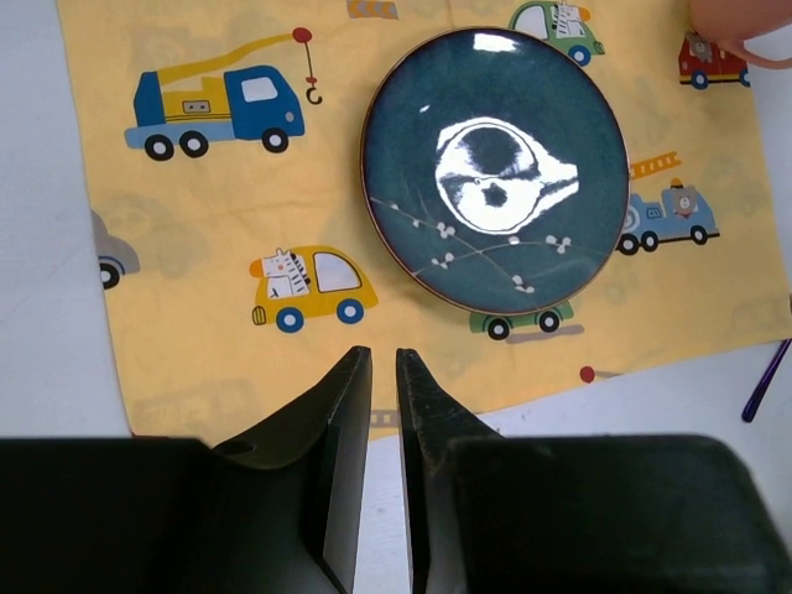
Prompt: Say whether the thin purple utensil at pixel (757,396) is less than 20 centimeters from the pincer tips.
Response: No

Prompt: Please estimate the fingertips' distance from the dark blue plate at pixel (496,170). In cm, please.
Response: 26.5

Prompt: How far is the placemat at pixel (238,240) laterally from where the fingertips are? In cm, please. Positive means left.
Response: 10.4

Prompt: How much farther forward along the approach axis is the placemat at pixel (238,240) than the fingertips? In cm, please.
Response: 16.0

